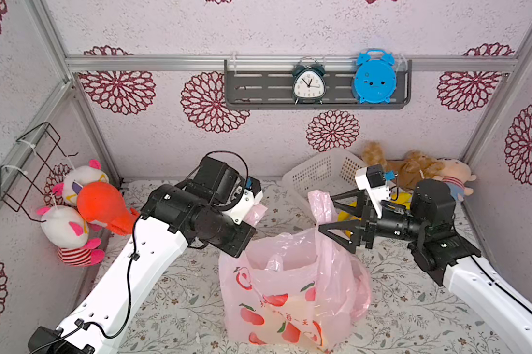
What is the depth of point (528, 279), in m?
0.948
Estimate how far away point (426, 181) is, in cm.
61.7
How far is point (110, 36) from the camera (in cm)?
90.6
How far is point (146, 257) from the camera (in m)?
0.461
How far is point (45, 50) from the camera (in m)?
0.893
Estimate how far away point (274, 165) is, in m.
1.235
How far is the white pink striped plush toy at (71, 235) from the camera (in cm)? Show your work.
Opposite edges: (55, 246), (87, 224)
Physical size: about 9.1 cm
Apparent size = sqrt((87 - 55)^2 + (246 - 224)^2) = 39 px
Focal length: about 360 px
Distance = focal length * physical size / apparent size = 360 * 9.1 / 39 = 84.0 cm
